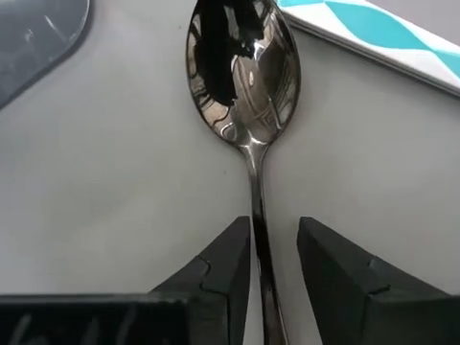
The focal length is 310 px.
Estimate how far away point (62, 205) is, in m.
0.129
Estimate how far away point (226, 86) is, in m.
0.103
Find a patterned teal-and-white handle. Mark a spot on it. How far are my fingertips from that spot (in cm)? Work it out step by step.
Where the fingertips would meet: pixel (276, 229), depth ≈ 11.0 cm
Patterned teal-and-white handle: pixel (437, 57), depth ≈ 9.0 cm
Forward = object depth − fingertip depth = 9.0 − 11.0 = -2.0 cm
Right of the fingertips ≈ 4.5 cm
Down from the fingertips ≈ -5.3 cm
Total distance = √(forward² + right² + down²) = √((-2.0)² + 4.5² + (-5.3)²) = 7.2 cm
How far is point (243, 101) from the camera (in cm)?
10.3
